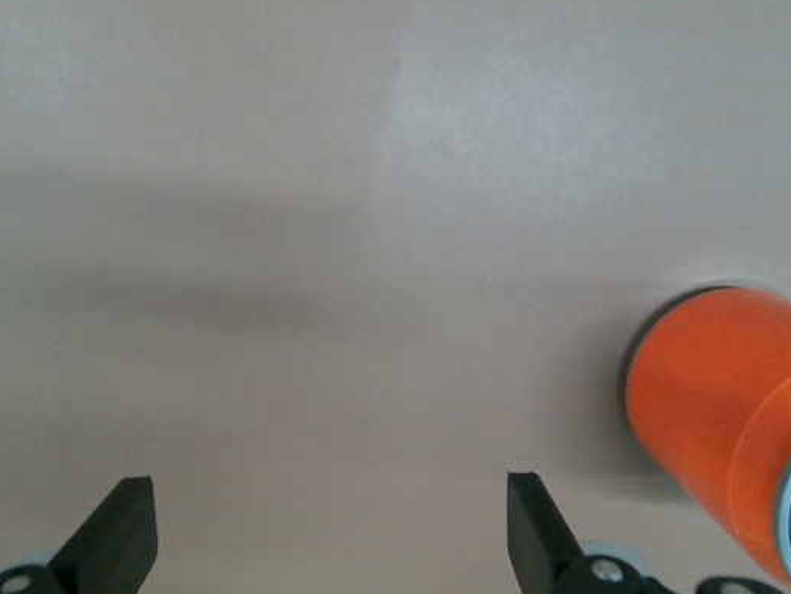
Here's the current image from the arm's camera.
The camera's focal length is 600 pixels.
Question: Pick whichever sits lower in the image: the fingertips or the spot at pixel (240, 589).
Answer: the spot at pixel (240, 589)

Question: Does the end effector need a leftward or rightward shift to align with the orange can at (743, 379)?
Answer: right

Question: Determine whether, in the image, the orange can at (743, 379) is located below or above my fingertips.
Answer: above

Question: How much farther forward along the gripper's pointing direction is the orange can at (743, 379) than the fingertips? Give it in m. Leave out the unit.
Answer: 0.227

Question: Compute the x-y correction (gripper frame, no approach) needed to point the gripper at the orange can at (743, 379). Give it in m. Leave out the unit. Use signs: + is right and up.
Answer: (0.262, -0.044)

